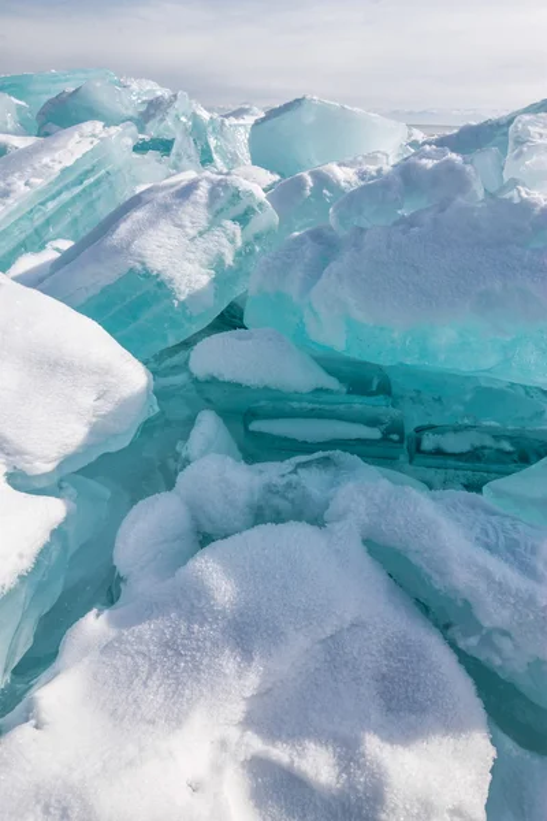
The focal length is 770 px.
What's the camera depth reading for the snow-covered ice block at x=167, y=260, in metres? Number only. 3.01
